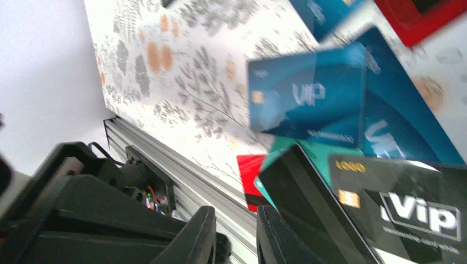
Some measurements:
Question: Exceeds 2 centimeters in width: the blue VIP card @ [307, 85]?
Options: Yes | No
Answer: Yes

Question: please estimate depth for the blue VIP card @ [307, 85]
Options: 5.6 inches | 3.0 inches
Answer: 5.6 inches

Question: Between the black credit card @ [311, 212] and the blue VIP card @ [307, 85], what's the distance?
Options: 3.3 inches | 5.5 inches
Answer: 3.3 inches

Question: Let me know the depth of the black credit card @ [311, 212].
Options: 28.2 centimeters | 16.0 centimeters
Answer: 16.0 centimeters

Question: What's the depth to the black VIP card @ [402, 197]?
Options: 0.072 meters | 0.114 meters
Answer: 0.114 meters

